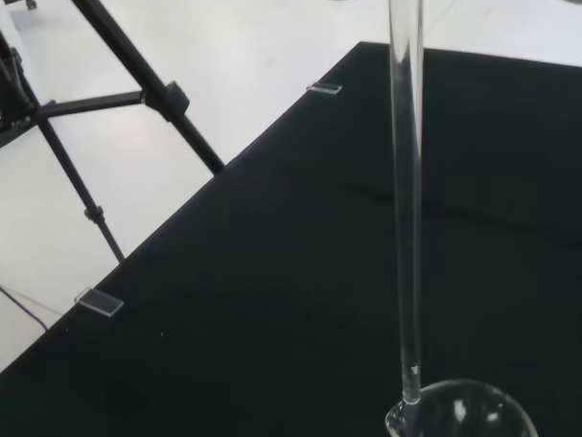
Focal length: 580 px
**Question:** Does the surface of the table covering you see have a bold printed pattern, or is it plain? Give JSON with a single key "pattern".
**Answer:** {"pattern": "plain"}

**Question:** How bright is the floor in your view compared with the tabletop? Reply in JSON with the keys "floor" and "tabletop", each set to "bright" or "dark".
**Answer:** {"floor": "bright", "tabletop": "dark"}

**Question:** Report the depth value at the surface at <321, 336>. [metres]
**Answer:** 0.468 m.

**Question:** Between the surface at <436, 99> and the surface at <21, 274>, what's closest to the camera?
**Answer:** The surface at <436, 99>.

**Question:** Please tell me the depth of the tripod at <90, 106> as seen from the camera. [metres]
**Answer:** 0.660 m.

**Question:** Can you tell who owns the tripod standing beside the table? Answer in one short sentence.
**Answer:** No, I can't tell who owns the tripod from this photo.

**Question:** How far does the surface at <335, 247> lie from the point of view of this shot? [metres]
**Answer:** 0.546 m.

